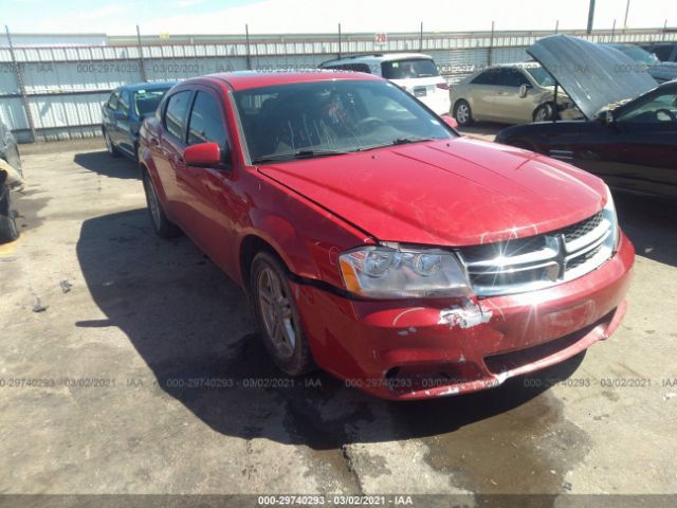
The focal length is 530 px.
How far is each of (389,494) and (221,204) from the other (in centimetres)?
207

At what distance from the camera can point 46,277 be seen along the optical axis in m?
4.93

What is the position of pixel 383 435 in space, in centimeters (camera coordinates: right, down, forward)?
(22, 89, 260)

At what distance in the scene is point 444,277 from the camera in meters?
2.28

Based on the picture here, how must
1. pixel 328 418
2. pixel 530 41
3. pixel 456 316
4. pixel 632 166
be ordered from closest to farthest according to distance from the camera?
pixel 456 316, pixel 328 418, pixel 632 166, pixel 530 41

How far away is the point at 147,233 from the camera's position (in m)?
6.16

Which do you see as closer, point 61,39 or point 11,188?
point 11,188

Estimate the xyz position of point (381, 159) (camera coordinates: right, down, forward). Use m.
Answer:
(0.26, -0.57, 3.20)

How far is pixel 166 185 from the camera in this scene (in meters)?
4.95

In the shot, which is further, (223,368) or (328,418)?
(223,368)

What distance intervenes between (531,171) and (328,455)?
1858 mm

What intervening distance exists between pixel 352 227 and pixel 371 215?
0.42 ft

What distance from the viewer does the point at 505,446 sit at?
8.15ft

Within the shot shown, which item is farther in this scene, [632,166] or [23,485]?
[632,166]

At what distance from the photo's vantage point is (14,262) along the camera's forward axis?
5391 mm

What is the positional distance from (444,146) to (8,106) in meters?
14.8

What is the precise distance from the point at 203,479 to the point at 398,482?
0.87m

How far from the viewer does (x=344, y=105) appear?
3.72m

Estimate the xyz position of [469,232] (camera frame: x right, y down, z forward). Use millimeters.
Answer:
(573, -95, 2326)

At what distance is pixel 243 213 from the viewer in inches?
123

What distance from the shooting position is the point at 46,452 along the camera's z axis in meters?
2.63

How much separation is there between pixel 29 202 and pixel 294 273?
7062mm

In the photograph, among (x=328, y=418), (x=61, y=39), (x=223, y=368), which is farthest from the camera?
(x=61, y=39)
